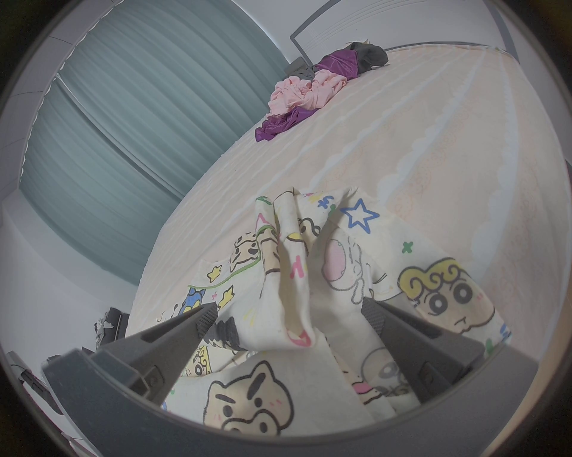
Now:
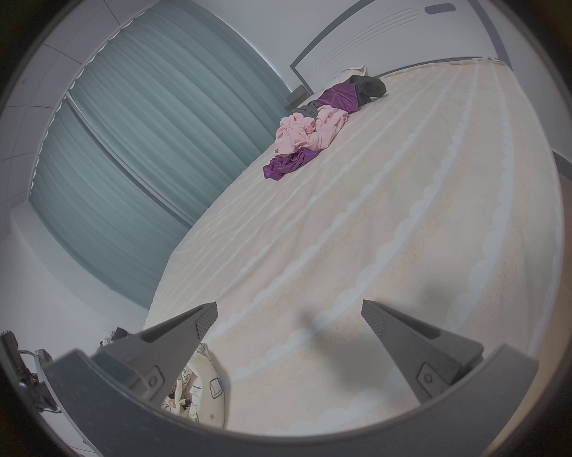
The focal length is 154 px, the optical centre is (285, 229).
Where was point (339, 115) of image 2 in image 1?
[337, 79]
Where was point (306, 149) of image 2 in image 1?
[300, 107]
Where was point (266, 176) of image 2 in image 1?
[258, 138]
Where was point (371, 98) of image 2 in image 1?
[372, 67]
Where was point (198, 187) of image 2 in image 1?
[188, 160]
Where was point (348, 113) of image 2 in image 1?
[347, 79]
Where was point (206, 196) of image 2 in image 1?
[197, 169]
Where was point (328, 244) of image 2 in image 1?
[320, 183]
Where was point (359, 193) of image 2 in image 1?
[356, 136]
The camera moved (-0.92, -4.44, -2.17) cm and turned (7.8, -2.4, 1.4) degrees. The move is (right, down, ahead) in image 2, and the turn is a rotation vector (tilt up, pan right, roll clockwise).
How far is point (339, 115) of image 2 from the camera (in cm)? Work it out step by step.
Match in image 1: (337, 79)
Lens distortion: too large to triangulate
Depth ~ 41.1 cm
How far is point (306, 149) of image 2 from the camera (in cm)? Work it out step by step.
Match in image 1: (300, 107)
Lens distortion: too large to triangulate
Depth ~ 38.9 cm
